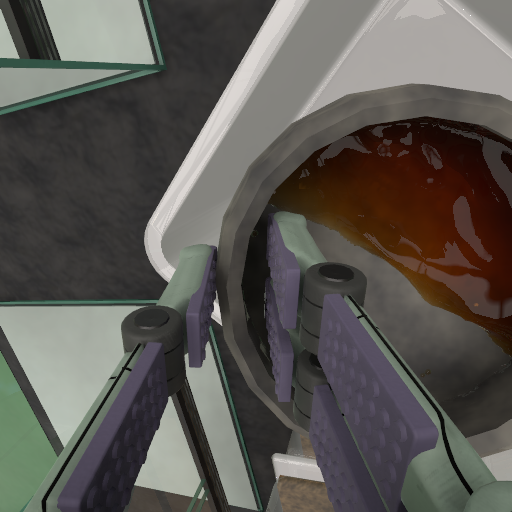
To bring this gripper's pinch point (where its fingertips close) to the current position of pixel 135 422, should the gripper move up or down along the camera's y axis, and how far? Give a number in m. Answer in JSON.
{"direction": "down", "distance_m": 0.021}

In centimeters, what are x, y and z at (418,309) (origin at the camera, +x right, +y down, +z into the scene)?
(6.6, 2.2, 15.2)

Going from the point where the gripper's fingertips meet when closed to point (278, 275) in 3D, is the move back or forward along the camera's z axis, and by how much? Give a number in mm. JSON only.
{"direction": "back", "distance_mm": 24}

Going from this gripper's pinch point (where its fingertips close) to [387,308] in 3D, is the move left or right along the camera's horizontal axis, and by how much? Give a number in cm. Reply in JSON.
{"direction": "right", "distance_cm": 5.8}

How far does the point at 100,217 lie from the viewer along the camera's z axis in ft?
1.36

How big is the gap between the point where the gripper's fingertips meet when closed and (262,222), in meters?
0.04

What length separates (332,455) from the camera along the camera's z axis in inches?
3.26

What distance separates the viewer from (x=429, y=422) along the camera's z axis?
0.169 ft

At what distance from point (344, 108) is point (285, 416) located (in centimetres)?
10.3

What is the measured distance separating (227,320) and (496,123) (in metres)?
0.10

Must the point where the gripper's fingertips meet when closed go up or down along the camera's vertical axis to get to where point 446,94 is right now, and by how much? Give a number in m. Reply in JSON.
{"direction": "up", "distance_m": 0.057}

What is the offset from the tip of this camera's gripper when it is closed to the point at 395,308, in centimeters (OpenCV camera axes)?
(6.2, 1.0, 2.3)

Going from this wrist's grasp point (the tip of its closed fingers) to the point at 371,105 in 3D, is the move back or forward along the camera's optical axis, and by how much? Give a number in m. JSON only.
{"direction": "back", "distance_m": 0.020}

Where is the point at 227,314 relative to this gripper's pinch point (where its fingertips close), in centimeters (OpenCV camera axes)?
(-0.5, 0.8, -0.2)

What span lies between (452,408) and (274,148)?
123mm

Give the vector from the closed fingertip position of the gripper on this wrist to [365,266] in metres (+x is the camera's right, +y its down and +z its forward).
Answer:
(0.049, -0.007, 0.022)

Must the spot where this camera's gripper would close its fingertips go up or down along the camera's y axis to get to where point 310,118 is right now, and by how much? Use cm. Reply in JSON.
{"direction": "up", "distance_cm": 5.6}

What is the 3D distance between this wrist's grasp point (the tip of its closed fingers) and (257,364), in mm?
27

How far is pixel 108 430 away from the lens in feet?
0.21

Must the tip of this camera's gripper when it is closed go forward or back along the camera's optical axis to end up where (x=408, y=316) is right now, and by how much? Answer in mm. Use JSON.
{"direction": "forward", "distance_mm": 23}
